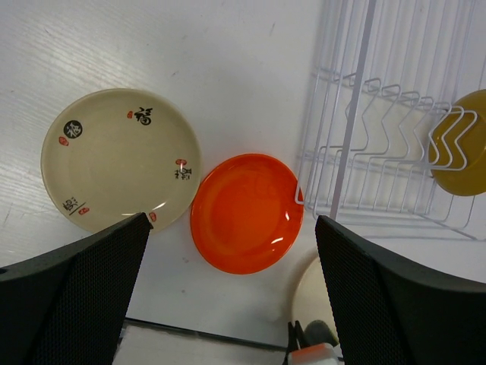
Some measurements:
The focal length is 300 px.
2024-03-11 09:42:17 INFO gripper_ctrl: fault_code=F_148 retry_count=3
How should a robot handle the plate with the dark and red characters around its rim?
Grip it gently by the rim and keep it level so it doesn't slip or chip.
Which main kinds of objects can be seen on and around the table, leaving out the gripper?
Plates and a white wire rack
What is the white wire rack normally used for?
It is normally used for holding dishes upright while they dry or are stored.
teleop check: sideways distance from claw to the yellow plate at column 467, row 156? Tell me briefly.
312 mm right, approximately.
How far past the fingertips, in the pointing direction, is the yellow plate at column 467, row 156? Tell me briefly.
208 mm from the fingertips.
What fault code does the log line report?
The log line reports fault code F_148.
